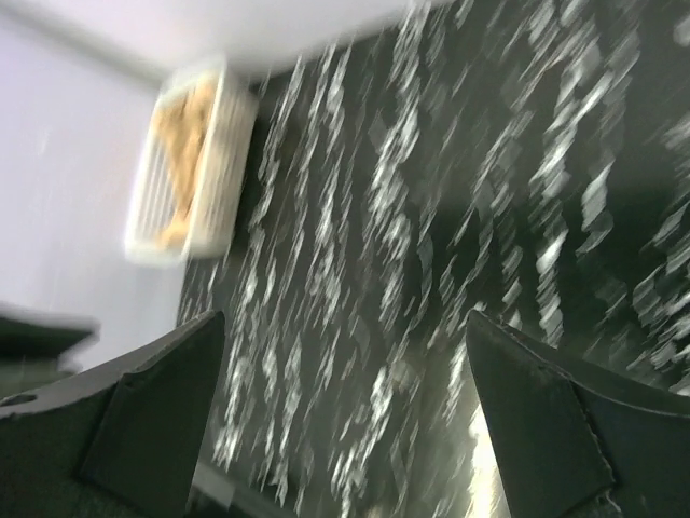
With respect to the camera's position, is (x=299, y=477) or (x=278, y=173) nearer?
(x=299, y=477)

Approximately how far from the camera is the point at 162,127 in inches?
33.54

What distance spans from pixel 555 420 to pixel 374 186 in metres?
0.515

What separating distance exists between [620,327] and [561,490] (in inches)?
13.50

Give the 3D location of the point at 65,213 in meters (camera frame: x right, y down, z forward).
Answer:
(-0.525, -0.093, 0.773)

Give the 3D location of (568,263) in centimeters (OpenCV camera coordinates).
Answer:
(21.1, 0.0, 40.3)

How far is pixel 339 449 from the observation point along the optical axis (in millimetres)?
544

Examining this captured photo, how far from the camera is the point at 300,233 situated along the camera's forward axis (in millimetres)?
665

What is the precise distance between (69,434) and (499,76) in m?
0.532

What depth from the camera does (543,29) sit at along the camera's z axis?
460 millimetres

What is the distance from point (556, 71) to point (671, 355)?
299 millimetres

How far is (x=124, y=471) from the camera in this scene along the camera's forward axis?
3.25 inches

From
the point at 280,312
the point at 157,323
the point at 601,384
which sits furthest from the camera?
the point at 157,323

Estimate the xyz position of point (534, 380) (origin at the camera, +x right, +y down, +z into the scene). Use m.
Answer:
(0.042, 0.027, 0.096)

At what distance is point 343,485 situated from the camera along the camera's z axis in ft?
1.737

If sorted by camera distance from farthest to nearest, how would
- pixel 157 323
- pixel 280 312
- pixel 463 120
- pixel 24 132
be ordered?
1. pixel 157 323
2. pixel 24 132
3. pixel 280 312
4. pixel 463 120

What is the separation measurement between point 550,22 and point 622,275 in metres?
0.288

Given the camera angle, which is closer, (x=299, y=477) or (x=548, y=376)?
(x=548, y=376)

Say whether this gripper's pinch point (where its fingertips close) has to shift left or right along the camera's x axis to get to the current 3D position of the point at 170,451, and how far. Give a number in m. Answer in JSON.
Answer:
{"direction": "left", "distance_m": 0.042}

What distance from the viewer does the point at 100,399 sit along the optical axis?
75mm

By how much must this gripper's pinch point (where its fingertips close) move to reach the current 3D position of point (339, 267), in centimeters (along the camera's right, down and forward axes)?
(-1.3, -1.4, 45.1)

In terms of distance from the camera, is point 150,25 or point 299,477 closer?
point 299,477

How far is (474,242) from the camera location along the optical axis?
18.53 inches

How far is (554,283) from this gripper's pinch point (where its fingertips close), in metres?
0.329

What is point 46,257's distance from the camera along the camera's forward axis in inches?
29.69

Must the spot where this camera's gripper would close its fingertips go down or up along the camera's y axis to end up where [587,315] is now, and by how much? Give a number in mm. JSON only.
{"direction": "down", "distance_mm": 28}

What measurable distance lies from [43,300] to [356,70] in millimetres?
677
